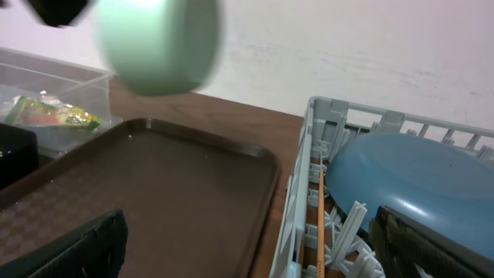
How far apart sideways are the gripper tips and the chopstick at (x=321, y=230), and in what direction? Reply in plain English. Probably 0.086 metres to the right.
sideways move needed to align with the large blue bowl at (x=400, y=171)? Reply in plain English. 0.163 metres to the right, more or less.
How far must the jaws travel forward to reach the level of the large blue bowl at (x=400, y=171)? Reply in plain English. 0.154 metres from the fingertips.
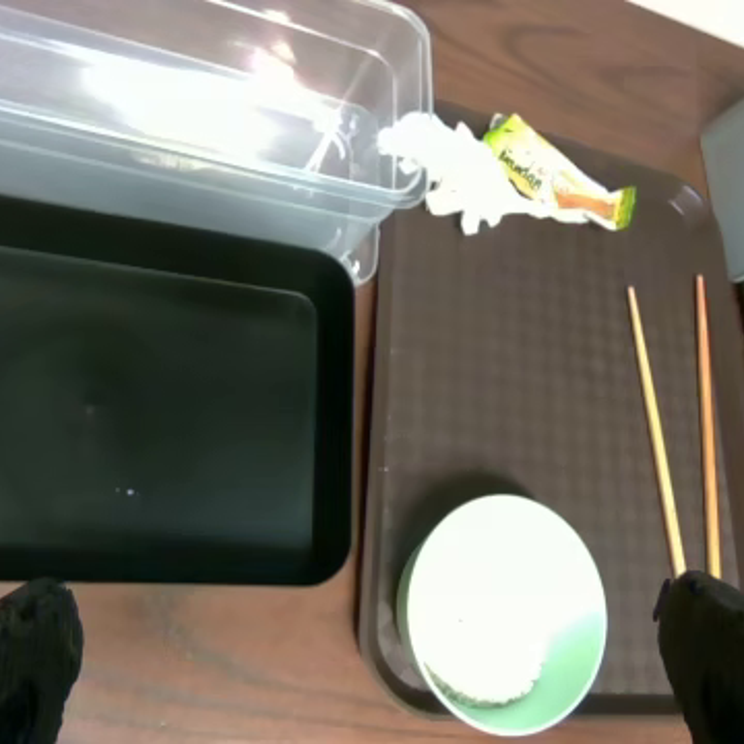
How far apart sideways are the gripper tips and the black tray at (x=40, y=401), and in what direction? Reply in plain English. Probably 0.169 metres to the left.
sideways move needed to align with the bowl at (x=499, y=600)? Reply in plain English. 0.078 metres to the right, more or less.
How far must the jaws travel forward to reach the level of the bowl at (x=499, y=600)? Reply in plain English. 0.219 metres from the fingertips.
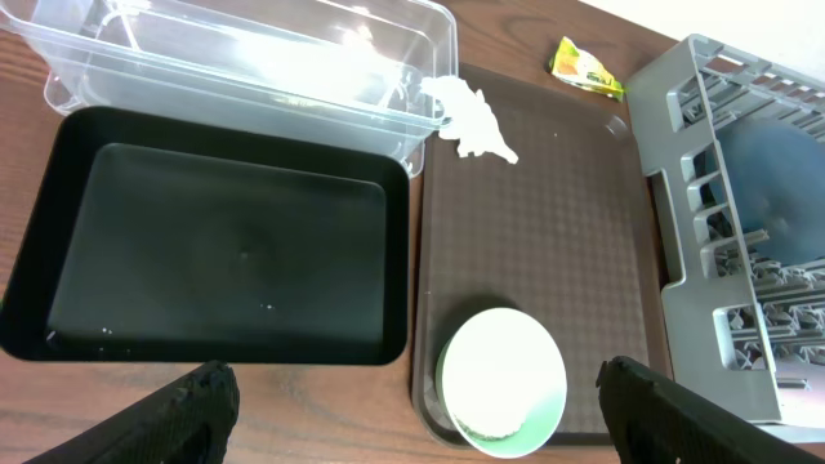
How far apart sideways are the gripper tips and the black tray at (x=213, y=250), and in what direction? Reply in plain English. Probably 0.169 metres to the left.
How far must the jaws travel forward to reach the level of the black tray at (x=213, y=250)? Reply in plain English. 0.235 metres from the fingertips.
